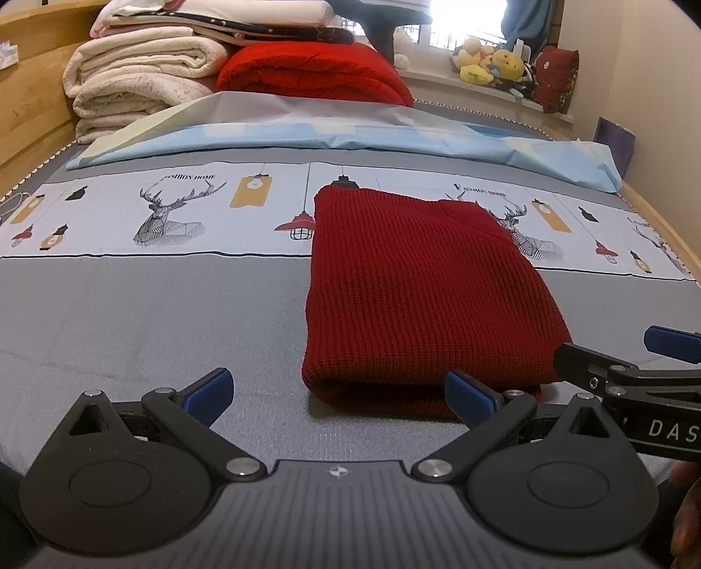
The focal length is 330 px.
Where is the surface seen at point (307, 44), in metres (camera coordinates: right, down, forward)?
(-0.100, -0.715, 0.719)

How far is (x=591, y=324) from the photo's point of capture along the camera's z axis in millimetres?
361

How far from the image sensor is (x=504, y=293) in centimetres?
27.3

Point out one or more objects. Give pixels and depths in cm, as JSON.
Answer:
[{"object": "grey bedsheet", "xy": [154, 315], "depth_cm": 33.0}]

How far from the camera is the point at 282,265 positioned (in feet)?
1.331

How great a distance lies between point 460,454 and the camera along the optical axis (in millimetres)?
64

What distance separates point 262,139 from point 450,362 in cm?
69.5

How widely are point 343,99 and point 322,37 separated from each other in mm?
230

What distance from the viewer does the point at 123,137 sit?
67.5cm

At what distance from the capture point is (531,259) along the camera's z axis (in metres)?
0.457

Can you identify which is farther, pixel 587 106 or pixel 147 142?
pixel 587 106

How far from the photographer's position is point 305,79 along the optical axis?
733 millimetres

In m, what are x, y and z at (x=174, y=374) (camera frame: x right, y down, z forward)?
(-0.165, 0.079, 0.281)

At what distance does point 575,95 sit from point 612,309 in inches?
54.92

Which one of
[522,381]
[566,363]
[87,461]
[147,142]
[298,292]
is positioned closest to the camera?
[87,461]

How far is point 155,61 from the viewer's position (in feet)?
2.194

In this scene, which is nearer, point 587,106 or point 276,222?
point 276,222

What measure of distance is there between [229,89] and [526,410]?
3.169 ft
